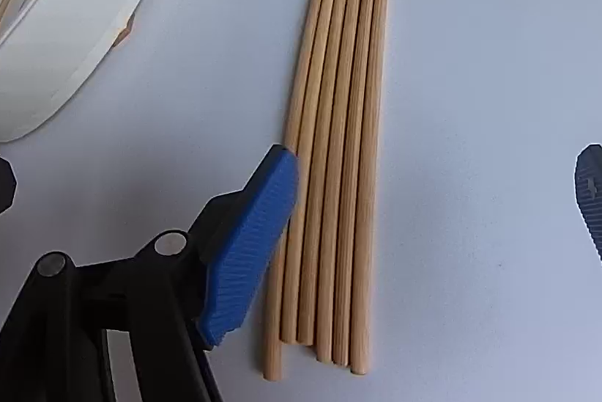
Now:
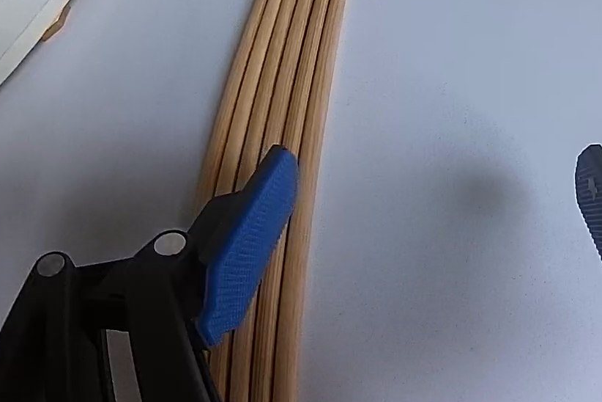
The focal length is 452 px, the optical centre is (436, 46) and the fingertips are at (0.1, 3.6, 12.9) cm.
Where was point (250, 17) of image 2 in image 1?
[307, 19]
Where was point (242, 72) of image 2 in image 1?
[307, 70]
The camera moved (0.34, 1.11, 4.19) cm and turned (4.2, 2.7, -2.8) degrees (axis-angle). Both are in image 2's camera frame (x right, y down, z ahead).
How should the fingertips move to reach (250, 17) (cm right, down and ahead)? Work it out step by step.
Match in image 1: (307, 19)
Lens distortion: too large to triangulate
Depth ≈ 18.4 cm
Right of the camera ≈ -8.1 cm
Down from the camera ≈ -1.3 cm
From the fingertips = (right, down, depth) - fingertips = (-8.1, -1.3, 18.4) - (0.1, 3.6, 12.9) = (-8.2, -4.9, 5.5) cm
Is that point where the fingertips would close? no
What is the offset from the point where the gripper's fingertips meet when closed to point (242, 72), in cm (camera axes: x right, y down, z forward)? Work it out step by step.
Match in image 1: (307, 70)
Lens distortion: too large to triangulate
Depth ≈ 16.6 cm
Right of the camera ≈ -7.6 cm
Down from the camera ≈ 1.0 cm
From the fingertips = (right, down, depth) - fingertips = (-7.6, 1.0, 16.6) - (0.1, 3.6, 12.9) = (-7.7, -2.6, 3.7) cm
Is that point where the fingertips would close? no
